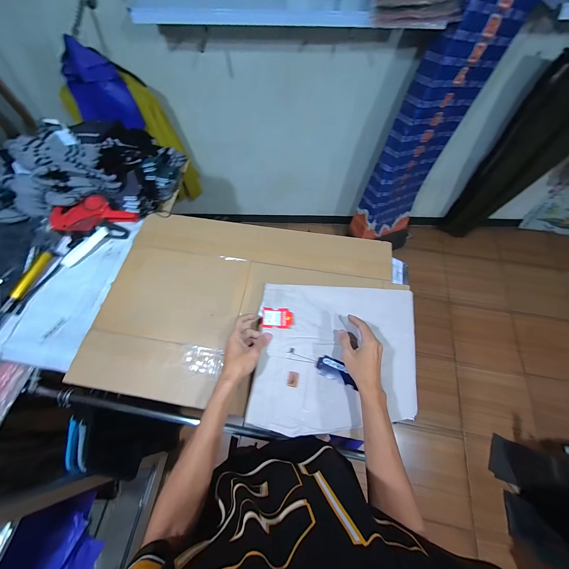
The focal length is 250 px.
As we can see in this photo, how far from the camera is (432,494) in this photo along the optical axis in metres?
1.330

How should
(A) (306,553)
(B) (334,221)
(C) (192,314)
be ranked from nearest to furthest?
(A) (306,553) → (C) (192,314) → (B) (334,221)

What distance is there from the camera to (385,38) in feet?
3.678

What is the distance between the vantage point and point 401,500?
398mm

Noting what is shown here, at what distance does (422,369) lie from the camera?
1.566 meters

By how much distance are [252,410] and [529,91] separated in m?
1.833

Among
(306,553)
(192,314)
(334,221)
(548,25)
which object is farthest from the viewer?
(334,221)

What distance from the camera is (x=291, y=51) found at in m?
1.235

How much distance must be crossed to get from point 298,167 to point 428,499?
2.122 meters

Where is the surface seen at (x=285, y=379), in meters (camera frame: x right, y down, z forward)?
(0.001, 0.211, 0.553)

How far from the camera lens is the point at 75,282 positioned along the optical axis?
27.17 inches

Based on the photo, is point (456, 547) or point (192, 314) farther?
point (456, 547)

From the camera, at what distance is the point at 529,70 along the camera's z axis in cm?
117.4

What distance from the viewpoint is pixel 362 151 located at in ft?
5.112

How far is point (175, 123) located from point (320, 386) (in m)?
1.709

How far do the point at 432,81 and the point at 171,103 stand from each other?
1338 millimetres

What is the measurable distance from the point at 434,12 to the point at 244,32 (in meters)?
0.798

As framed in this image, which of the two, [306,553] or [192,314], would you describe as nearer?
[306,553]

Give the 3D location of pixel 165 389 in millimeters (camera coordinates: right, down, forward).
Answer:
(-268, 237, 565)

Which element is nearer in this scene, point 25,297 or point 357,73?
point 25,297

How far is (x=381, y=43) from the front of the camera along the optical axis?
1.141m

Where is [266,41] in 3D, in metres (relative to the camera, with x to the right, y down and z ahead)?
(-0.087, -1.167, 1.198)

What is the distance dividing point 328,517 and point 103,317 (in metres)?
0.653
